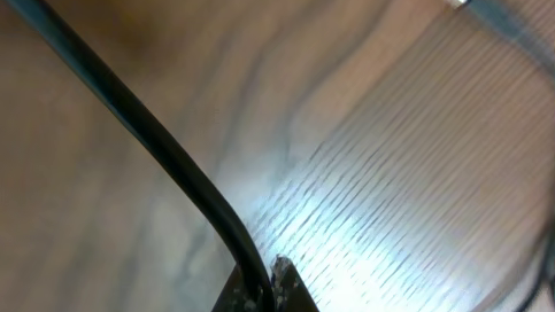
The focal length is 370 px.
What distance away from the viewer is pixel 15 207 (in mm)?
144

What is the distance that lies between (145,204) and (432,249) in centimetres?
15.0

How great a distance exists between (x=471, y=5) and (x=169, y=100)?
0.441 ft

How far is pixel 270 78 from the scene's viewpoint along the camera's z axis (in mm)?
153

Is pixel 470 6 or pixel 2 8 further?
pixel 470 6

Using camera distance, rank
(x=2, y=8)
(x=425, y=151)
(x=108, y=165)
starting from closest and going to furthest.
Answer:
(x=2, y=8) → (x=108, y=165) → (x=425, y=151)

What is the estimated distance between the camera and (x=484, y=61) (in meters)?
0.17

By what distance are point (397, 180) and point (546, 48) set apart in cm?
9.2

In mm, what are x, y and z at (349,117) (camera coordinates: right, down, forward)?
(32, -17, 167)

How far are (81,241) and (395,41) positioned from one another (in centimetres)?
16.0

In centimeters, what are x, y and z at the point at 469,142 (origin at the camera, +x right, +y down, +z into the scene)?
(9.4, -0.6, 18.7)

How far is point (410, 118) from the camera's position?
0.17 metres

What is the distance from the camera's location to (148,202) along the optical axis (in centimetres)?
15.7

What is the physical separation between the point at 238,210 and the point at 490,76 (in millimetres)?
132

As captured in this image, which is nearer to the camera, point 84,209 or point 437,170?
point 84,209

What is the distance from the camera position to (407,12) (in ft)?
0.52

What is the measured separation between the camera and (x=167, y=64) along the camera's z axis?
0.465 ft

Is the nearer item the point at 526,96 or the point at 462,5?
the point at 462,5

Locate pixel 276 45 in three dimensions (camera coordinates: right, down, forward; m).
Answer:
(-0.001, -0.044, 0.150)

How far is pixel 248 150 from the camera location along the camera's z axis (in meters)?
0.16

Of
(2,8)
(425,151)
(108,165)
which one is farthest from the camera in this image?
(425,151)

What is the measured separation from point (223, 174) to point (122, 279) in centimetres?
6.8

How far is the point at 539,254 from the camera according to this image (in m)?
0.22
